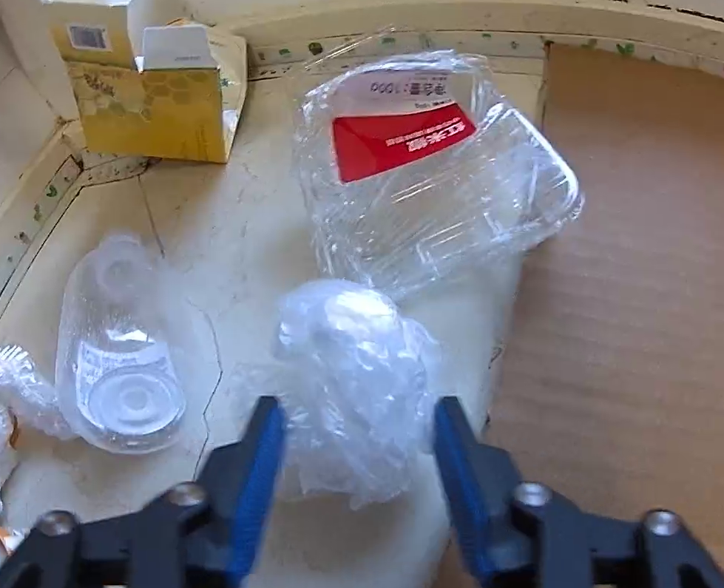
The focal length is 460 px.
1. The spot at (656, 362) and the spot at (129, 213): distance, in metres? No need to be exact.
0.29 metres
2. The spot at (296, 32) further away than the spot at (169, 553)?
yes
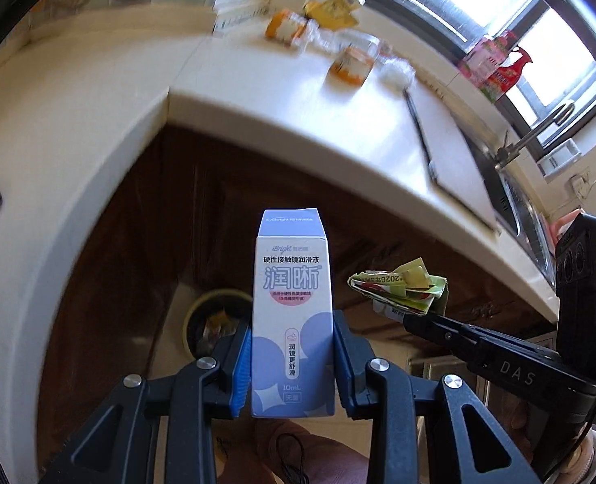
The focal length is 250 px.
3. The spot at (278, 387) and the spot at (313, 126): distance, in metres? No need to be exact.
0.21 metres
4. The spot at (91, 386) further away than the spot at (277, 352)?
yes
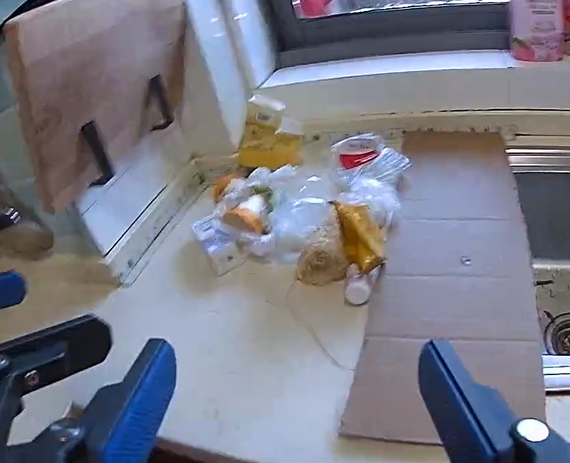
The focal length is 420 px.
5. The spot at (415, 9) and the spot at (199, 369): distance, in metres? No need to be exact.
0.70 metres
6. The spot at (367, 9) further away than the spot at (135, 257)?
yes
